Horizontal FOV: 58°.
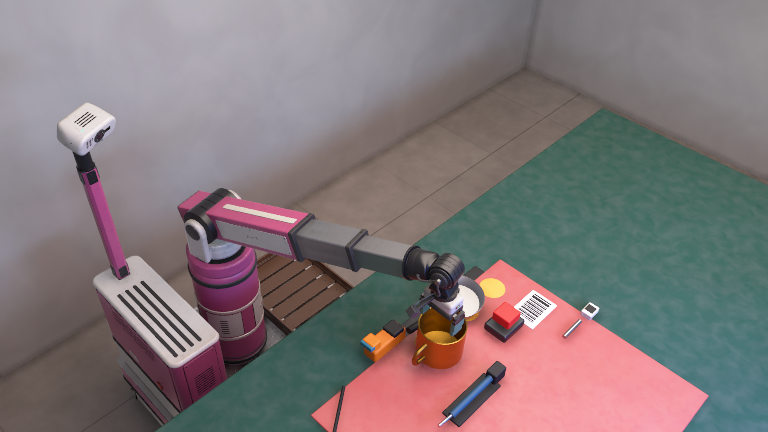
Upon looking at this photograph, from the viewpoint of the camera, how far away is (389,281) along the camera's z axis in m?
2.171

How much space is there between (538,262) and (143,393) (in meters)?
1.488

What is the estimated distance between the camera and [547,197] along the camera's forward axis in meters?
2.496

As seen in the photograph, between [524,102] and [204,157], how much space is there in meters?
2.248

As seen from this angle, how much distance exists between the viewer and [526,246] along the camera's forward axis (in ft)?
7.566

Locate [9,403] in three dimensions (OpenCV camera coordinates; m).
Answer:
(-1.474, 0.738, 2.708)

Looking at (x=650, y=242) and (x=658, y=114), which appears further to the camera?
(x=658, y=114)

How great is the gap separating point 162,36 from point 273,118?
0.746m

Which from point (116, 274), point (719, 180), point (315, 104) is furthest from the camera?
point (315, 104)

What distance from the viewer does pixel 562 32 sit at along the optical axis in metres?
4.392

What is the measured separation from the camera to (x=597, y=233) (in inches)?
93.06

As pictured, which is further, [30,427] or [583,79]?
[583,79]

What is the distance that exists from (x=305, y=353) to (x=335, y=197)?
178.5cm

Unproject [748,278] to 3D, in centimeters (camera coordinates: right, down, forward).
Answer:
(118.1, 20.2, 222.9)

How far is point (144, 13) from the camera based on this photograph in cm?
244.9

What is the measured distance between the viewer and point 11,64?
219.9cm

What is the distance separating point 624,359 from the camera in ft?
6.465

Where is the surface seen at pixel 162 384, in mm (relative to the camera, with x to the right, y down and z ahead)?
(-719, 547, 2234)

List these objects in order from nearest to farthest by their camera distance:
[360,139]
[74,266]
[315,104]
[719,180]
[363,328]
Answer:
[363,328]
[719,180]
[74,266]
[315,104]
[360,139]

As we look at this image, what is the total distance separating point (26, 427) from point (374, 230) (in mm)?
1741

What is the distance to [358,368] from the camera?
1927mm

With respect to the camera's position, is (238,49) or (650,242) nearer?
(650,242)

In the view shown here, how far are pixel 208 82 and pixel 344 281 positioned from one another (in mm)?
986
